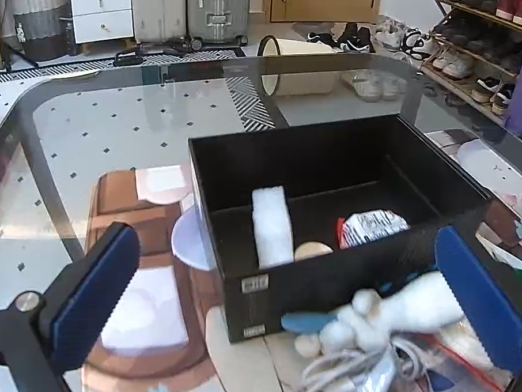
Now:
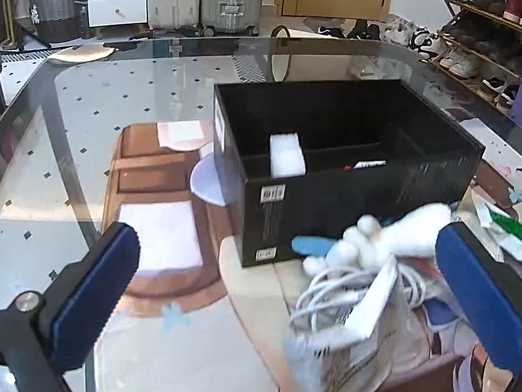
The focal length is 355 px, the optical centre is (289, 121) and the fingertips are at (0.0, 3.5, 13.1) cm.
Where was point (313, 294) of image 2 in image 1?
[307, 387]
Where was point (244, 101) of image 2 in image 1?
[222, 155]
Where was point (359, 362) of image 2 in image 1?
out of view
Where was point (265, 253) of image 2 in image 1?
[253, 331]
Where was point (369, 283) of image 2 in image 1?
[366, 369]
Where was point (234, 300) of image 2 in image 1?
[224, 379]
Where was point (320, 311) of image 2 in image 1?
out of view
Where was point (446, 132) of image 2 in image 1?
[451, 180]
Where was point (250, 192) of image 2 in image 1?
[228, 285]
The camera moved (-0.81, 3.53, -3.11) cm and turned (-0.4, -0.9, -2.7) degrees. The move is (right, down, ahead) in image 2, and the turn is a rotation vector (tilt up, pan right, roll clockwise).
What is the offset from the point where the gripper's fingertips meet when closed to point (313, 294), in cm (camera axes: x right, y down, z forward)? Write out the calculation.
Same point in image 1: (307, 387)
Lens distortion: too large to triangulate
Depth: about 16.2 cm
Right of the camera: about 1.2 cm
Down from the camera: about 8.6 cm
Offset = (right, down, depth) - fingertips = (1.2, 8.6, 16.2) - (0.0, 3.5, 13.1) = (1.2, 5.1, 3.1) cm
Would closing now pinch that exact spot? no
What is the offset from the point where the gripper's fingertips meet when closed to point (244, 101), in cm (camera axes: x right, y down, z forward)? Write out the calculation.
Same point in image 1: (222, 155)
Lens distortion: small
Without the rotation = (222, 155) rotated by (0.4, 0.9, 2.7) degrees = (226, 149)
Disparity in y = 149 - 101 = 48 px
Pixels from centre = 149 - 121 = 28 px
Depth = (focal length * move down - pixels from centre * move ahead) / disparity = (355 * 3.53 - 28 * (-3.11)) / 48 = (1253.15 - (-87.08)) / 48 = 1340.23 / 48 = 27.9 cm
Right of the camera = (x - centre x) * depth / focal length = (244 - 289) * 27.9 / 355 = -3.5 cm
Down from the camera = (y - centre y) * depth / focal length = (101 - 121) * 27.9 / 355 = -1.6 cm
Offset = (right, down, depth) - fingertips = (-3.5, -1.6, 27.9) - (0.0, 3.5, 13.1) = (-3.5, -5.1, 14.8) cm
Would closing now pinch that exact spot? no
